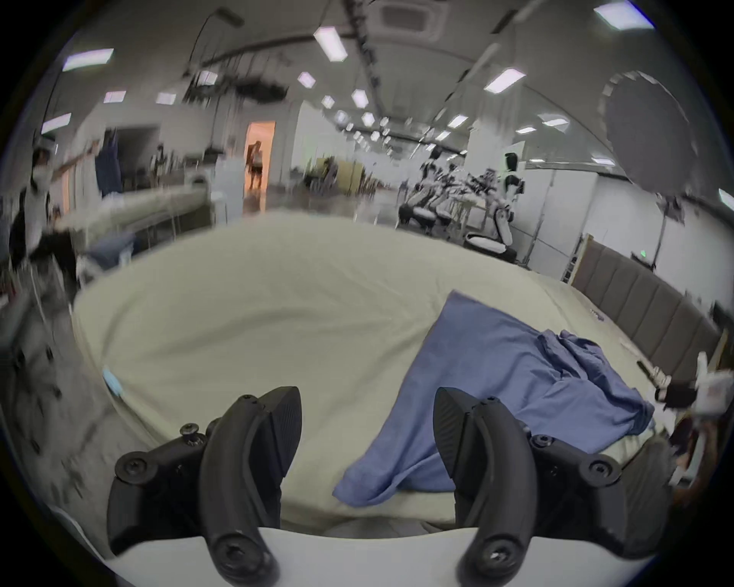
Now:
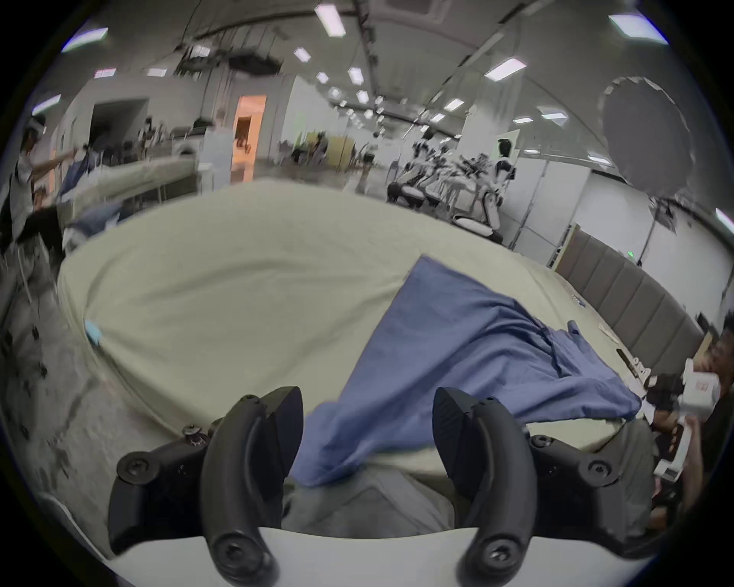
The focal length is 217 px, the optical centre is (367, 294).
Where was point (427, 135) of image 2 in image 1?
[434, 154]
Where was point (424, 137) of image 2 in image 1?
[432, 156]
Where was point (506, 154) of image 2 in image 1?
[513, 168]
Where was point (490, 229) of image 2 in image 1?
[503, 246]
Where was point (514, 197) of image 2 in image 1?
[524, 209]
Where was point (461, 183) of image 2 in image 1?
[471, 200]
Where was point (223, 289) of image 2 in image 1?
[239, 343]
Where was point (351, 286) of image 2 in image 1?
[366, 336]
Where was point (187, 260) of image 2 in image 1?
[202, 308]
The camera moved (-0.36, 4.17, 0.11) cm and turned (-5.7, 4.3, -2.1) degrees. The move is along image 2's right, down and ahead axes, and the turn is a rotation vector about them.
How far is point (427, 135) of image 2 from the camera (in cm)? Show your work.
In image 1: (434, 154)
Lens distortion: too large to triangulate
Estimated depth ≈ 316.6 cm
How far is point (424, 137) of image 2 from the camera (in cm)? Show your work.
In image 1: (432, 156)
Lens distortion: too large to triangulate
Estimated depth ≈ 318.4 cm
